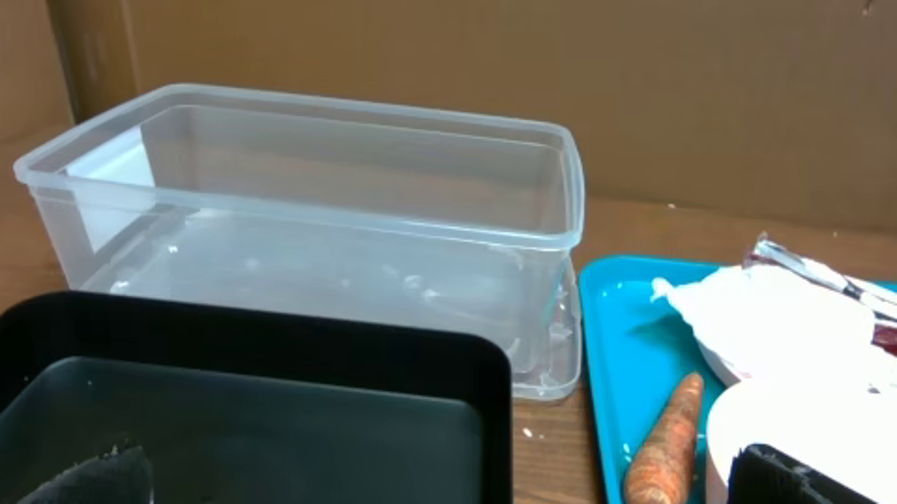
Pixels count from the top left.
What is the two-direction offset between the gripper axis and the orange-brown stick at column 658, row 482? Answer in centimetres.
9.6 cm to the right, 13.7 cm down
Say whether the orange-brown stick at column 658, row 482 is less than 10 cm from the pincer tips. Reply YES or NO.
NO
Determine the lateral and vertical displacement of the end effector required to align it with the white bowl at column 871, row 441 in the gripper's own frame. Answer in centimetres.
20.4 cm to the right, 13.3 cm down
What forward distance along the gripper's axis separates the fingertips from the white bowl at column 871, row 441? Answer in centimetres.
14.7 cm
